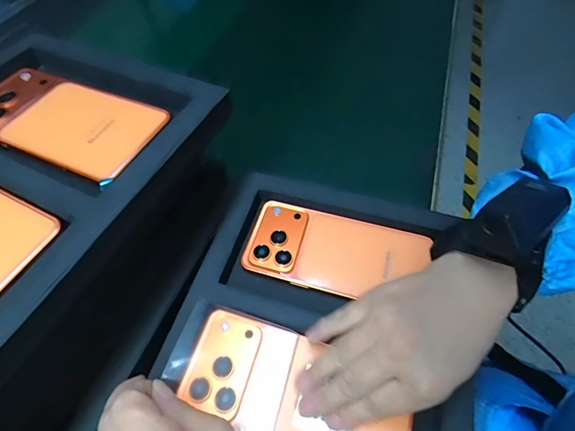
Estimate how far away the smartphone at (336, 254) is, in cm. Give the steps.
Opposite edges: (254, 223), (427, 264)
Physical span across the line of sight ≈ 16.0 cm
Apparent span = √((427 − 254)² + (264 − 223)²) = 178 px
Focal length ≈ 380 px
Depth = focal length × physical span ÷ apparent span = 380 × 16.0 ÷ 178 = 34.2 cm
